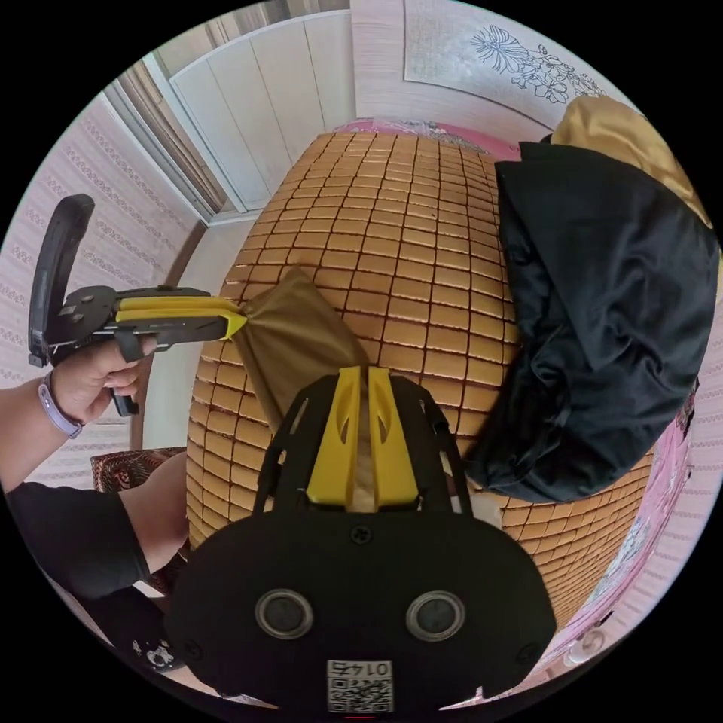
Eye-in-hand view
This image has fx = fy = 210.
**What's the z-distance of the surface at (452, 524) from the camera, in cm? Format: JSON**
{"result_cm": 4.4}

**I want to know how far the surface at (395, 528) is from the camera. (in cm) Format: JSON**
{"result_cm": 4.4}

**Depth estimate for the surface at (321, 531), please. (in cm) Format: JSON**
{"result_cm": 4.4}

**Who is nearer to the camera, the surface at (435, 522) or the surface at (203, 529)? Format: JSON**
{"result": "surface at (435, 522)"}

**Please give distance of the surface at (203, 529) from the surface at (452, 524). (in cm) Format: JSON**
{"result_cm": 33.6}

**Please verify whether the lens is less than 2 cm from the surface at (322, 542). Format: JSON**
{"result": false}

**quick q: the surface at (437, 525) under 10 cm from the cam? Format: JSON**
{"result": true}

